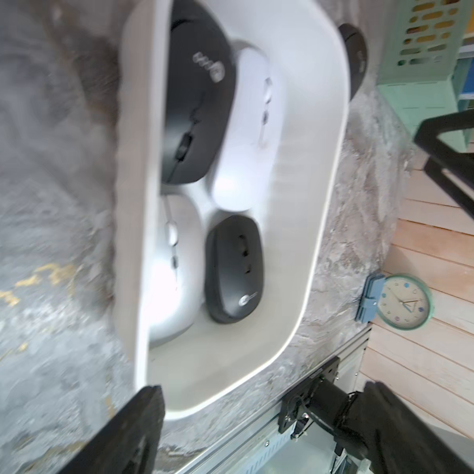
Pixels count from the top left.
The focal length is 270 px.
With a tolerance of 5 cm, is the gripper pointed at the full-view Lecoo mouse at (234, 241)? Yes
how to center the jaws on the silver mouse at (181, 252)? left or right, up or down, how much
Roughly is fine. Use a full sentence. Aligning the claw with the silver mouse at (181, 252) in the end effector's frame takes 6 cm to the left and 0 cm up.
What's the depth to the full-view Lecoo mouse at (234, 241)? Roughly is fine. Use a full sentence. Seen from the camera, the full-view Lecoo mouse at (234, 241) lies at a depth of 22 cm.
Tell me how far into the scene the silver mouse at (181, 252) sits, measured from the camera. Roughly is fine. Use a full sentence. From the viewpoint of this photo, the silver mouse at (181, 252) is 18 cm away.
